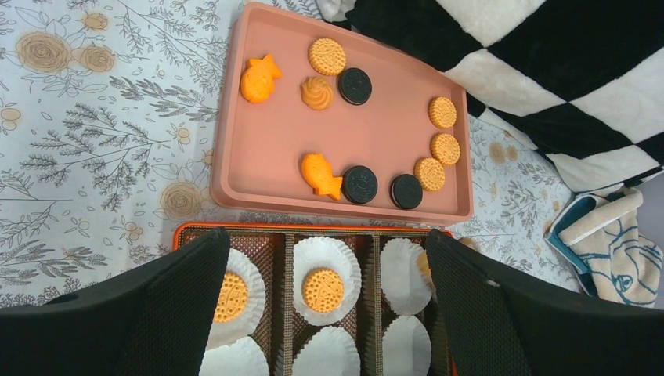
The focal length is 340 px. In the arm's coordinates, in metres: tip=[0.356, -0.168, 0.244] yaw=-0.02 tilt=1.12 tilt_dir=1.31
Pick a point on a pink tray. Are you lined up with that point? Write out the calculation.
Pink tray: at (258, 150)
Going straight down, the gripper lands at: (232, 247)
Gap right in the image ~ 0.020 m
Gap up in the image ~ 0.105 m
Image right, in the arm's axes = (cos(yaw), sin(yaw)) = (cos(-0.02), sin(-0.02)) = (1.000, -0.020)
Image up, in the arm's axes = (-sin(yaw), cos(yaw)) = (0.020, 1.000)
Move = gap right * image right + gap up * image up = 0.020 * (1.000, -0.020) + 0.105 * (0.020, 1.000) = (0.022, 0.105) m
Goal = tip + move = (0.356, -0.168) + (0.022, 0.105) = (0.378, -0.063) m
Distance to move = sqrt(0.022**2 + 0.105**2) = 0.107 m
Lined up (within 0.02 m)? 0.107 >= 0.02, so no
